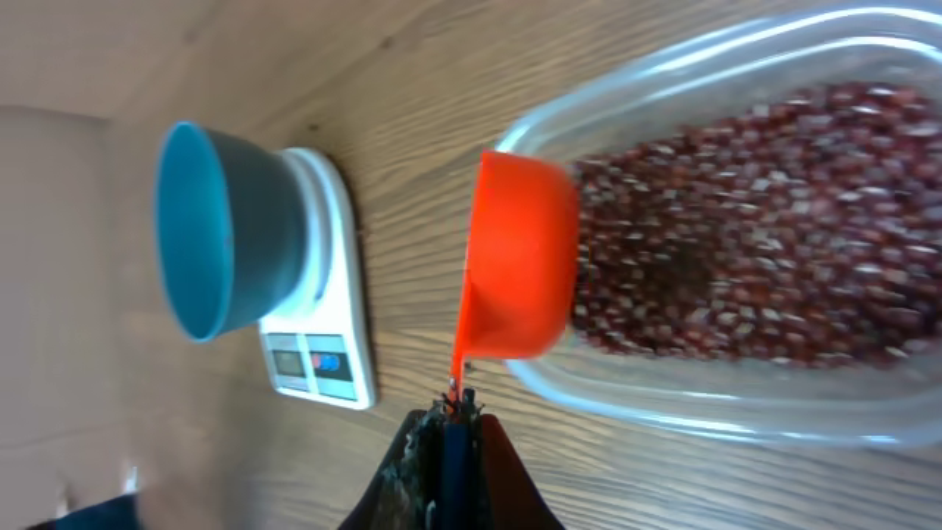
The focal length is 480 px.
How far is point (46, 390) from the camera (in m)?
0.896
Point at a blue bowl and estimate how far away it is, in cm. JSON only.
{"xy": [230, 212], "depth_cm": 30.3}
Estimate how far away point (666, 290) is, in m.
0.195
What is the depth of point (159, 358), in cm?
79.1
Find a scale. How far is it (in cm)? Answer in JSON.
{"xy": [315, 339], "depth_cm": 40.0}
